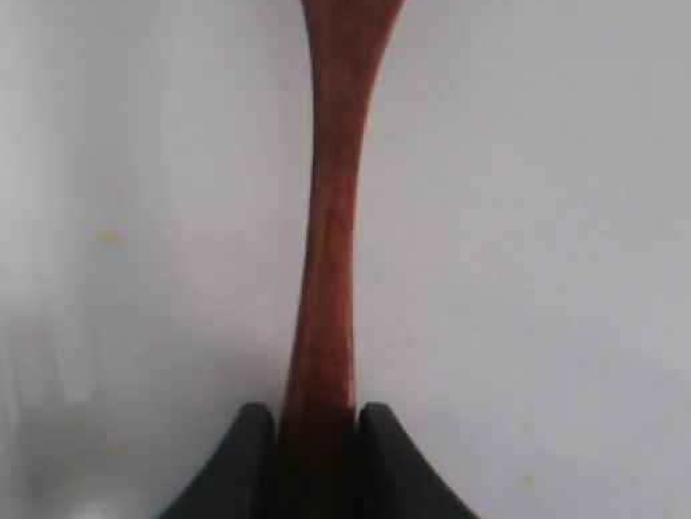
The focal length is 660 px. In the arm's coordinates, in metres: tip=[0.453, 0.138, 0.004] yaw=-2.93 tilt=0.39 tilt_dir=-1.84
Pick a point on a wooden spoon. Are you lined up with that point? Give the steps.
Wooden spoon: at (349, 16)
Spot straight below the gripper: (315, 452)
Offset right in the picture ~ 0.003 m
Offset up in the picture ~ 0.076 m
Picture right, in the arm's axes = (cos(yaw), sin(yaw)) = (cos(-2.93), sin(-2.93)) = (-0.978, -0.210)
Picture up, in the arm's axes = (-sin(yaw), cos(yaw)) = (0.210, -0.978)
Move = offset right * picture right + offset up * picture up = 0.003 * (-0.978, -0.210) + 0.076 * (0.210, -0.978) = (0.013, -0.075) m
Goal = tip + move = (0.453, 0.138) + (0.013, -0.075) = (0.466, 0.063) m
Length of the move = sqrt(0.013**2 + (-0.075)**2) = 0.076 m
Lined up (within 0.02 m)? 0.076 >= 0.02, so no
